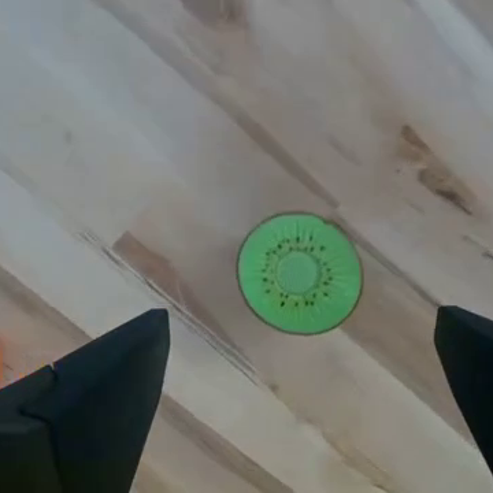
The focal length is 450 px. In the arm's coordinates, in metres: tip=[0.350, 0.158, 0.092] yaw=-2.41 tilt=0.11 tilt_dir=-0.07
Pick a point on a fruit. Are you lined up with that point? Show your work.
Fruit: at (301, 280)
Where the gripper would land: (309, 246)
Offset right in the image ≈ -0.003 m
Offset up in the image ≈ -0.012 m
Image right, in the arm's axes = (cos(yaw), sin(yaw)) = (cos(-2.41), sin(-2.41)) = (-0.744, -0.668)
Image up, in the arm's axes = (-sin(yaw), cos(yaw)) = (0.668, -0.744)
Move = offset right · image right + offset up · image up = -0.003 · (-0.744, -0.668) + (-0.012) · (0.668, -0.744) = (-0.006, 0.011) m
New position = tip + move = (0.350, 0.158) + (-0.006, 0.011) = (0.344, 0.169) m
Length of the move = √((-0.006)² + 0.011²) = 0.013 m
Lined up (within 0.02 m)? 0.013 < 0.02, so yes
